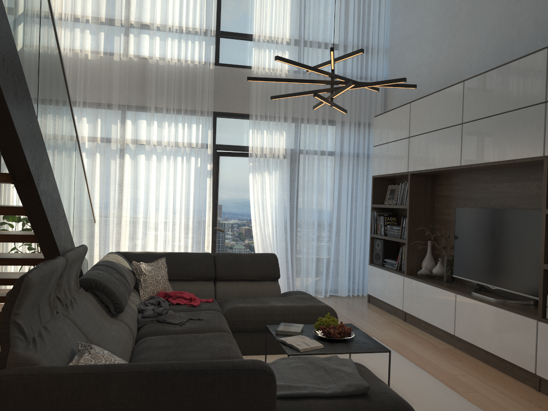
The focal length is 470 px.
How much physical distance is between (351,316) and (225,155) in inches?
110

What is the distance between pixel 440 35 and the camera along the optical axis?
17.8 feet

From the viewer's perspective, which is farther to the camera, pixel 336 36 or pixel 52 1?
pixel 336 36

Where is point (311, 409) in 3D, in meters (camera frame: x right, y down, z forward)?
(0.16, 0.88, 2.05)

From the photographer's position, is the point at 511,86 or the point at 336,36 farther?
the point at 336,36

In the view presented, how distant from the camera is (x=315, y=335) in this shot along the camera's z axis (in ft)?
11.2

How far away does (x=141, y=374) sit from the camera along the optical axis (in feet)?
5.78

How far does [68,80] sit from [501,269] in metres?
5.22

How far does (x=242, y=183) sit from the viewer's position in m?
6.73

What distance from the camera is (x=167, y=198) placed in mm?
6118

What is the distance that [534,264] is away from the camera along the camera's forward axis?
372 cm

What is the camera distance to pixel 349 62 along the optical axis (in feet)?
21.6

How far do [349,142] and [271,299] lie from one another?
10.3ft

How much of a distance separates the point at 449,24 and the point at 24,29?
450 centimetres

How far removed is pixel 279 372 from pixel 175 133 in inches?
170

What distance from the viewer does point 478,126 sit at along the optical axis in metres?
4.15

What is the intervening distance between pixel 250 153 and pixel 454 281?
3.04m

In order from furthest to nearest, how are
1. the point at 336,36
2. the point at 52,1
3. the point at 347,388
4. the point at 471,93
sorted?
the point at 336,36
the point at 52,1
the point at 471,93
the point at 347,388

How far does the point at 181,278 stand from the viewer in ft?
14.8

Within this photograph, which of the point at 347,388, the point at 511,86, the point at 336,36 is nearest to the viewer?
the point at 347,388

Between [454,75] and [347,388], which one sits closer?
[347,388]

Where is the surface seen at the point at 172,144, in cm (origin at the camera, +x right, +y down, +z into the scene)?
(-134, -80, 623)

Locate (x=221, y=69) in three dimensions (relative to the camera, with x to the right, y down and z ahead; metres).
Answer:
(-0.71, -1.83, 6.39)
